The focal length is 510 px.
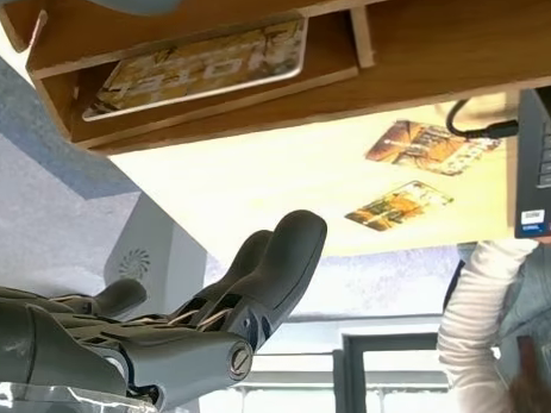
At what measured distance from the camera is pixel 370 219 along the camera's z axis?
0.505m

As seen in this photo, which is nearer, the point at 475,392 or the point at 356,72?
the point at 356,72

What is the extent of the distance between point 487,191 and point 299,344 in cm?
384.3

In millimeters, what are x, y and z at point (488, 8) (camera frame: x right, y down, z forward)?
(58, -55, 150)

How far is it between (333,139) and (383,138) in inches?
1.42

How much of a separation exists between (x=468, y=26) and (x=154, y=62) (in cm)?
8.7

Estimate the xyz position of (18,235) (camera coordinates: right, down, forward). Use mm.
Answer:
(-1332, 152, 2495)

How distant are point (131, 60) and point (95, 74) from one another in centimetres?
4.5

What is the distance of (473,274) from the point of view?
0.793m

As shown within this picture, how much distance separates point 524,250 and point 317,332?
3.461m

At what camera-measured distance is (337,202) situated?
1.565ft

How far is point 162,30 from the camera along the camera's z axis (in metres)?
0.138

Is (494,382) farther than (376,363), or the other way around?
(376,363)

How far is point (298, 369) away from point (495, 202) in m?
4.103

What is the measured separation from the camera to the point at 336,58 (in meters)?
0.150

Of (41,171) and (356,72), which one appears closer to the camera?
(356,72)

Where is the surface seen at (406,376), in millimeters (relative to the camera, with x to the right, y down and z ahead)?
(934, 1244, 3988)

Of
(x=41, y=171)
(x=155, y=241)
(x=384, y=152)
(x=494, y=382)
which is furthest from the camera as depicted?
(x=41, y=171)

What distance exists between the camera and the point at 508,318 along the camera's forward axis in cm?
80.9

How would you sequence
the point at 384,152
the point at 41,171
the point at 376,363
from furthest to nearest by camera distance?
the point at 376,363, the point at 41,171, the point at 384,152

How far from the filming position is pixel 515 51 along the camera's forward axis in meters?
0.140

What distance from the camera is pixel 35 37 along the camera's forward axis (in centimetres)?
15.3

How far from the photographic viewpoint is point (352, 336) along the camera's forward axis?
13.382ft
